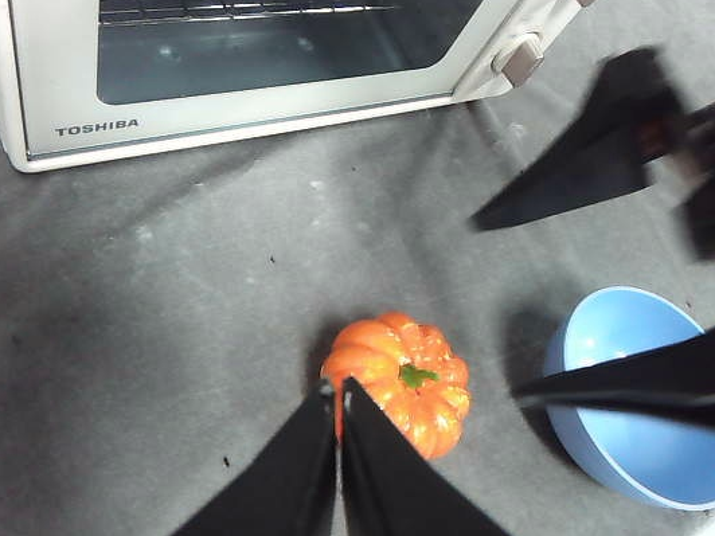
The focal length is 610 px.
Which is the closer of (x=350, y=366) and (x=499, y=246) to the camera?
(x=350, y=366)

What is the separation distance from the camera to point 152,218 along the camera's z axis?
0.361 metres

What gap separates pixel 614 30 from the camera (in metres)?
0.658

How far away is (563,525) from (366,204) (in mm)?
238

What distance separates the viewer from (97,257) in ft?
1.109

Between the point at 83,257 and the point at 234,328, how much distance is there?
3.62 inches

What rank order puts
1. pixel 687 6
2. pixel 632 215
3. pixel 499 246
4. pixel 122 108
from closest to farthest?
pixel 122 108
pixel 499 246
pixel 632 215
pixel 687 6

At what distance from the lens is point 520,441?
393 mm

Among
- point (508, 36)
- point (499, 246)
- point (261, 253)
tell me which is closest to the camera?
point (261, 253)

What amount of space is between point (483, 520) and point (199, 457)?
0.259 meters

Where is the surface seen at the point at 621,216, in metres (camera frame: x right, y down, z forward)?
(0.224, -0.044, 0.526)

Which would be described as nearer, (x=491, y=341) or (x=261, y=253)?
(x=261, y=253)

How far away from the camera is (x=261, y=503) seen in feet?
0.280

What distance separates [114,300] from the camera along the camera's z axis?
33.2 centimetres

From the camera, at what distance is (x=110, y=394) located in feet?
1.020

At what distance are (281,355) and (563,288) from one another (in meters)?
0.231

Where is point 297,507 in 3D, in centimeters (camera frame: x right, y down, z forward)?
(-0.8, 3.3, 8.5)

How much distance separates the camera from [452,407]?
330mm

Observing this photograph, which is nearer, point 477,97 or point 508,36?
point 508,36

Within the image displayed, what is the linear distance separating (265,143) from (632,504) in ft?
1.114

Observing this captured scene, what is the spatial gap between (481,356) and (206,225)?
7.82 inches

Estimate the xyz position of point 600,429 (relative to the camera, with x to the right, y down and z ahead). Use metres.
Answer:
(0.162, 0.108, 0.418)

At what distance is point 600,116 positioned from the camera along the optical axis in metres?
0.262
